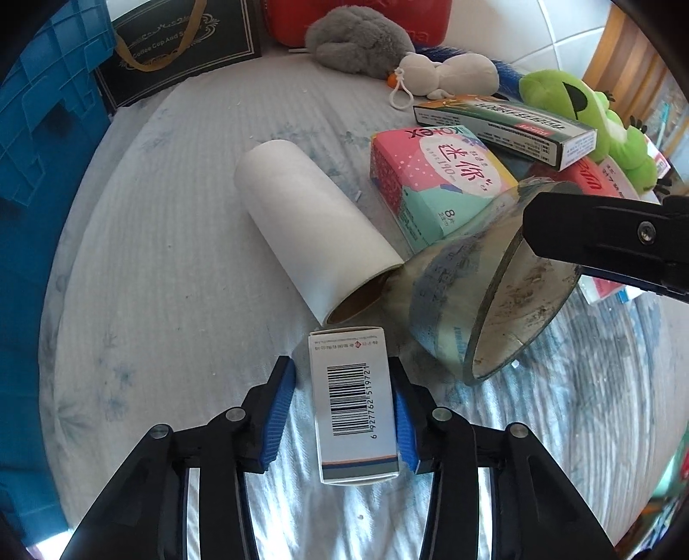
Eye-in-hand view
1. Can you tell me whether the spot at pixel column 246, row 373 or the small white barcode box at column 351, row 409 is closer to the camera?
small white barcode box at column 351, row 409
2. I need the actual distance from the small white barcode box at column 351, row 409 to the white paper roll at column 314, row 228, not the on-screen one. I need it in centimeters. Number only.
7.3
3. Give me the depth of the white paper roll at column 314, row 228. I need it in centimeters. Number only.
10.7
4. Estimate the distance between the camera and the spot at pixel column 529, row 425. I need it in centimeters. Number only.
11.0
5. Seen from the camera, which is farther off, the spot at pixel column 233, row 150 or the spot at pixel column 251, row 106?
spot at pixel column 251, row 106
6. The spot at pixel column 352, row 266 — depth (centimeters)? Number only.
10.1
